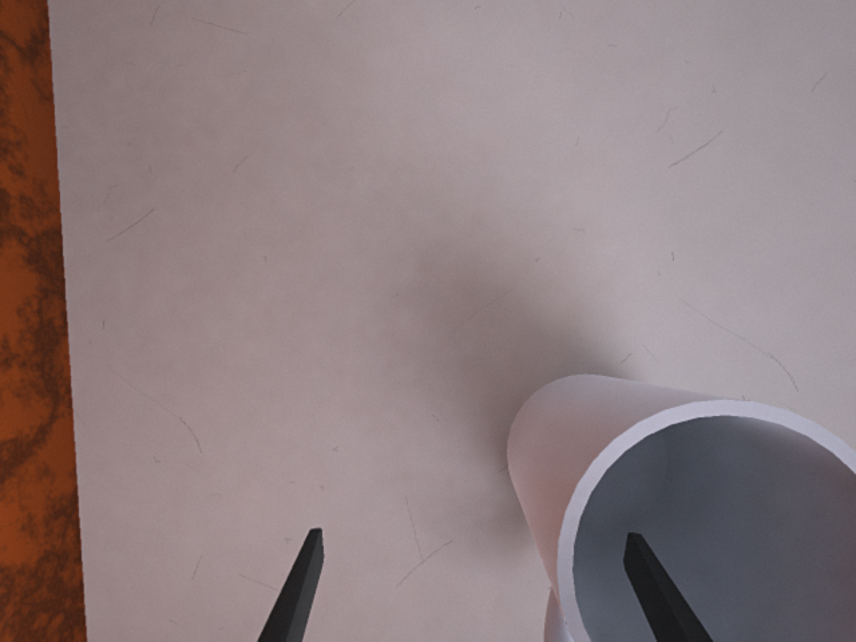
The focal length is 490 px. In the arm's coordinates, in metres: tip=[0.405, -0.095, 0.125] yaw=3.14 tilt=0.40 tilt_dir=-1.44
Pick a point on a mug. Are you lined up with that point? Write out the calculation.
Mug: pixel (694, 504)
Going straight down, the gripper lands at: (469, 467)
Gap right in the image ≈ 0.076 m
Gap up in the image ≈ -0.004 m
Image right, in the arm's axes = (cos(yaw), sin(yaw)) = (cos(3.14), sin(3.14)) = (-1.000, 0.002)
Image up, in the arm's axes = (-sin(yaw), cos(yaw)) = (-0.002, -1.000)
Move = gap right · image right + gap up · image up = 0.076 · (-1.000, 0.002) + (-0.004) · (-0.002, -1.000) = (-0.076, 0.004) m
New position = tip + move = (0.405, -0.095) + (-0.076, 0.004) = (0.329, -0.091) m
Length of the move = √((-0.076)² + 0.004²) = 0.076 m
Lined up (within 0.02 m)? 0.076 ≥ 0.02, so no
